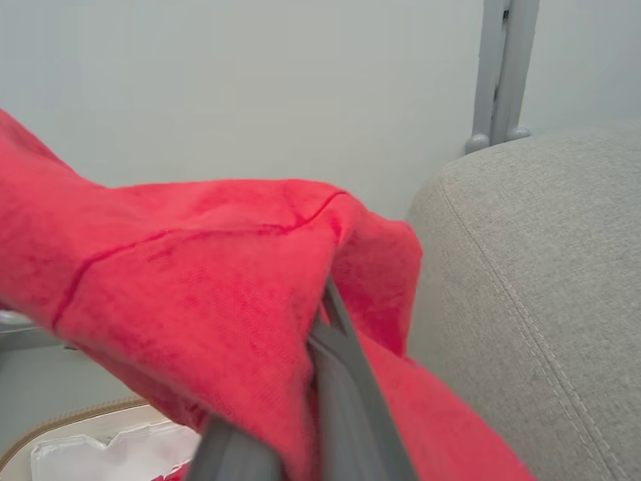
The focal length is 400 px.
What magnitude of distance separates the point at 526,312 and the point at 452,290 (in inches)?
2.76

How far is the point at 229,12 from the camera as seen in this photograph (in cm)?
53.3

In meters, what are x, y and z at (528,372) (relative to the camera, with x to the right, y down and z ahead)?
(0.122, 0.078, 0.238)

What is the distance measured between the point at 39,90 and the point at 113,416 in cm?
49.4

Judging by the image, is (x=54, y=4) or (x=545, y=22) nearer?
(x=54, y=4)

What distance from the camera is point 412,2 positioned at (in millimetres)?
552

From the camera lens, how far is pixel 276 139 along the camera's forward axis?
64.7 centimetres

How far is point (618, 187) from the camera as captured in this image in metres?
0.302

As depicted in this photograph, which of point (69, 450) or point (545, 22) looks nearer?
point (69, 450)

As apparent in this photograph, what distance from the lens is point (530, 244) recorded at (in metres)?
0.290

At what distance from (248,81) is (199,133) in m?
0.117

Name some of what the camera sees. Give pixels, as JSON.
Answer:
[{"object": "cloth", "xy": [175, 275]}]

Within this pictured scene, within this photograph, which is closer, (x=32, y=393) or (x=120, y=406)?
(x=120, y=406)

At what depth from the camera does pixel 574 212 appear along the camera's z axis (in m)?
0.296

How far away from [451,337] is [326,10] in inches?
18.51

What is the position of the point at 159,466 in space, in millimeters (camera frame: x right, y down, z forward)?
(-197, 279, 460)

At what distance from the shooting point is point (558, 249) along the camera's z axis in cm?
27.6

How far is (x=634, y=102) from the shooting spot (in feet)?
2.163
